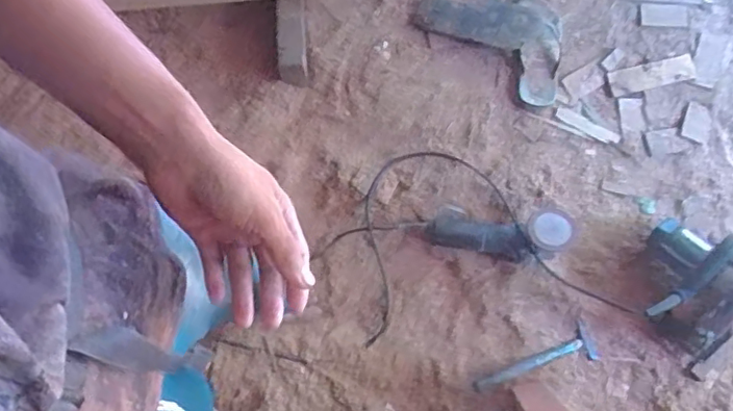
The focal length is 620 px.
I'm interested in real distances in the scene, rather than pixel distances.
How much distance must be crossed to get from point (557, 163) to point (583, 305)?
0.910ft

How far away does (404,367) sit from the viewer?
4.000 feet

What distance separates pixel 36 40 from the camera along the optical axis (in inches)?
14.87

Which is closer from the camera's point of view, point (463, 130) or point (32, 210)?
point (32, 210)

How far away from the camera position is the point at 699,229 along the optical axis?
3.735 ft

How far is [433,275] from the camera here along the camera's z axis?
1.225m

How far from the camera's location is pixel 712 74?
1.141m

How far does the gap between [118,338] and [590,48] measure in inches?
44.23

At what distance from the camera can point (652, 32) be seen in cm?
115.9

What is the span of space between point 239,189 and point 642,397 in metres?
0.981

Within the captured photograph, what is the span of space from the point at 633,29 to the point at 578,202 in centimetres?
34.5

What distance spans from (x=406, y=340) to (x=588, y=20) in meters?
0.732

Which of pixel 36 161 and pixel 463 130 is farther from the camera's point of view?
pixel 463 130

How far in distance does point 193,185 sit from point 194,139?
32 mm

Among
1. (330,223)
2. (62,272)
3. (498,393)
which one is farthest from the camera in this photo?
(330,223)

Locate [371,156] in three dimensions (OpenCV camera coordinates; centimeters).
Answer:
(1.0, -10.1, 127.1)

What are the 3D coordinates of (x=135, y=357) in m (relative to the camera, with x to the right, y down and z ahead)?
(-0.154, 0.101, 0.412)

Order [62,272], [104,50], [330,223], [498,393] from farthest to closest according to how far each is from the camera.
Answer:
[330,223]
[498,393]
[104,50]
[62,272]

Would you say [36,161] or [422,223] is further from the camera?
[422,223]

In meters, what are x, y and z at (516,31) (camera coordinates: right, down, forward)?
(0.297, -0.344, 1.210)

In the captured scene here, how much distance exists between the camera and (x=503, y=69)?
123.7 centimetres

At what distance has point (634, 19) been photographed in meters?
1.161

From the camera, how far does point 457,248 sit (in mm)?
1215
